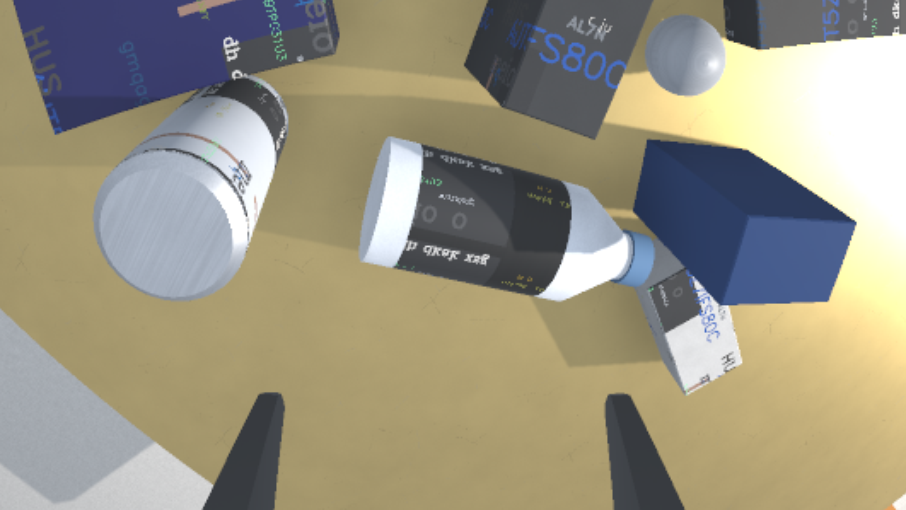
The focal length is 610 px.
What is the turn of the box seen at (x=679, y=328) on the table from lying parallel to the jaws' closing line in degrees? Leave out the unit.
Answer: 62
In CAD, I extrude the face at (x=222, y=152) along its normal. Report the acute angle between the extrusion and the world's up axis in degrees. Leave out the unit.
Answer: 90
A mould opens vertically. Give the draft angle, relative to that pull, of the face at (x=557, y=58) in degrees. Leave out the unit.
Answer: 90
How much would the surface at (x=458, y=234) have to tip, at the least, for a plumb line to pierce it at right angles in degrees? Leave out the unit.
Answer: 7
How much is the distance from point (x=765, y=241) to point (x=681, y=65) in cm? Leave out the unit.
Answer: 9.3
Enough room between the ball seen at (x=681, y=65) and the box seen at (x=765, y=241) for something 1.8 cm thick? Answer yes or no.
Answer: Yes
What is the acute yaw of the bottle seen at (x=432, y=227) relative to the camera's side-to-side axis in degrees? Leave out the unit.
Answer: 17
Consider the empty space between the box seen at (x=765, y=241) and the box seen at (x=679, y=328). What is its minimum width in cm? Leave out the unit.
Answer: 0.6
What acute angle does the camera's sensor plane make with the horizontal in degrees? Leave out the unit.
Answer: 29
